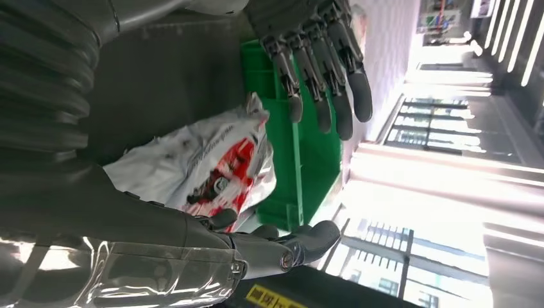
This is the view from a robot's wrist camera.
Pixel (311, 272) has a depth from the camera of 35.2 centimeters.
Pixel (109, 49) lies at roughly 27.5 centimeters from the camera.
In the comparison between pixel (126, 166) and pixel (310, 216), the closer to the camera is pixel (126, 166).
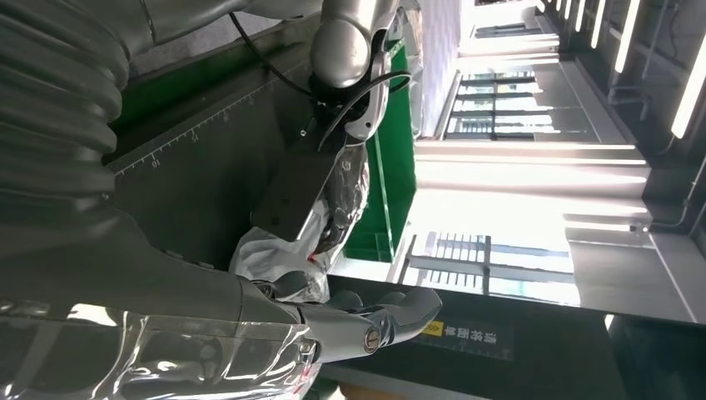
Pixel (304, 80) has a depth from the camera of 52.1 centimeters.
